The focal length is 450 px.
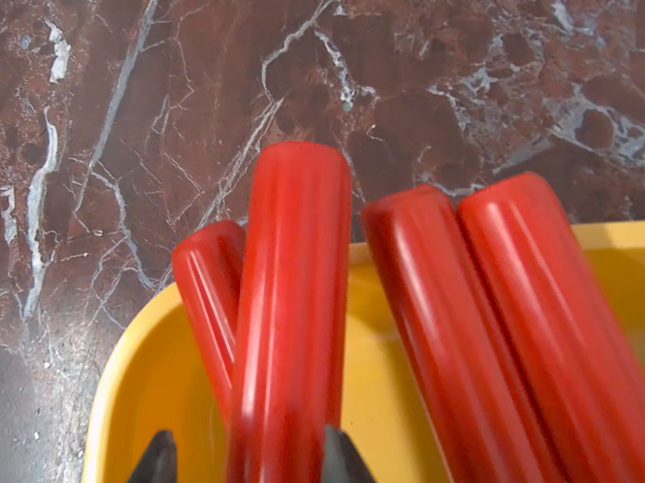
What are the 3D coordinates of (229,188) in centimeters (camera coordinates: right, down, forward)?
(-5.2, -2.7, 24.2)

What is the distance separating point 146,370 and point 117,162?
13.7 centimetres

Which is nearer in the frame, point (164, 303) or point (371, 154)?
point (164, 303)

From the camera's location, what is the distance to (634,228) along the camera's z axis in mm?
156

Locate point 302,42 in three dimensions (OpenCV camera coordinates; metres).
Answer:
(-0.013, -0.112, 0.265)

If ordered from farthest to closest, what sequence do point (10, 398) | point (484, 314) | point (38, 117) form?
point (38, 117)
point (10, 398)
point (484, 314)

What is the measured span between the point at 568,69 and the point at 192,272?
22.1 centimetres

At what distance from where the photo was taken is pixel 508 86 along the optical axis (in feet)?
0.819

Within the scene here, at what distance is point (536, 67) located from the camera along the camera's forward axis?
251 mm

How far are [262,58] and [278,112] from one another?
0.125 ft

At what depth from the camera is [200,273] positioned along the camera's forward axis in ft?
0.428

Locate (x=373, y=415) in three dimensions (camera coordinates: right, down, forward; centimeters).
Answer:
(1.9, 6.6, 20.5)

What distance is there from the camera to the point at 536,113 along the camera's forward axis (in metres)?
0.245

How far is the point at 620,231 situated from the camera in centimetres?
15.6

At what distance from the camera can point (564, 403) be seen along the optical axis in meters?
0.126

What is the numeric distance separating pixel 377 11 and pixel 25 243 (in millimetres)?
242

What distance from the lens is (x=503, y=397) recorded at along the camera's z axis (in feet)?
0.412

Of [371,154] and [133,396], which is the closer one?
[133,396]

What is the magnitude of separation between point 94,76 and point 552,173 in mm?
266

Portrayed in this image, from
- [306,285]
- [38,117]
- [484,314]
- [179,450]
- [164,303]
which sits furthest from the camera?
[38,117]

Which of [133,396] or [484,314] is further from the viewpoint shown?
[133,396]

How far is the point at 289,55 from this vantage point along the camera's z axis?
263mm
